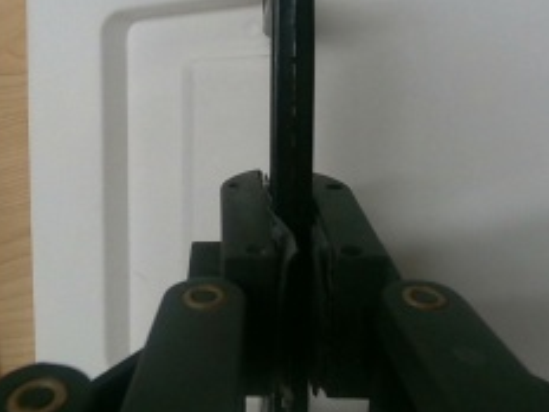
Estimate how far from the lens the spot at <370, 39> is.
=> I'd say 17.0 centimetres.
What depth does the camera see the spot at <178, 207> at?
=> Estimated at 20.1 centimetres.
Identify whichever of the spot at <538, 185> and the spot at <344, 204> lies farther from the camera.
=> The spot at <538, 185> is further away.
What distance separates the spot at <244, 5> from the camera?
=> That's 18.3 centimetres.
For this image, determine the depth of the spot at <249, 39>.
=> It's 18.4 centimetres away.
